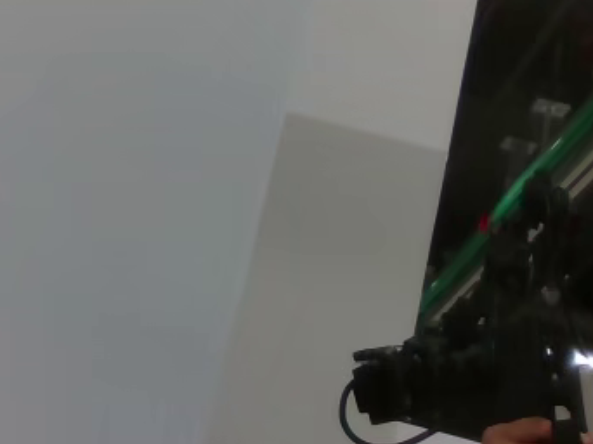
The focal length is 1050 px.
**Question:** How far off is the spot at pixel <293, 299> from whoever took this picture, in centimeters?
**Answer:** roughly 186.5 cm

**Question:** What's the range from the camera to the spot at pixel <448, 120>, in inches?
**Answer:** roughly 83.4 in

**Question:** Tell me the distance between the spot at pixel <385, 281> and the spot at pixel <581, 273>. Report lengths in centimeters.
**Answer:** roughly 65.0 cm

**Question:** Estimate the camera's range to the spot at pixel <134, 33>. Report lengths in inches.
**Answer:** roughly 35.5 in

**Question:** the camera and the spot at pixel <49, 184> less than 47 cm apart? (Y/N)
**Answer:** N

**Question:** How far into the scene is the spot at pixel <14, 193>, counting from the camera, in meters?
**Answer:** roughly 0.834 m

